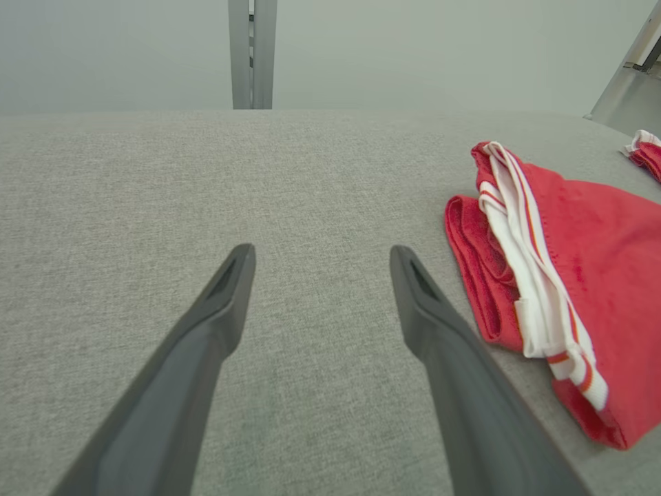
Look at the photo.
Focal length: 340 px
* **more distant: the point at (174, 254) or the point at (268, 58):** The point at (268, 58).
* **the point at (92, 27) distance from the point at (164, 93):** 5.2 in.
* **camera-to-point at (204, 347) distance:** 2.8 in.
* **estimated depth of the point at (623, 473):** 5.5 in.
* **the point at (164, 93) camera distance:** 21.7 in.
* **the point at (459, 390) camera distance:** 2.6 in.
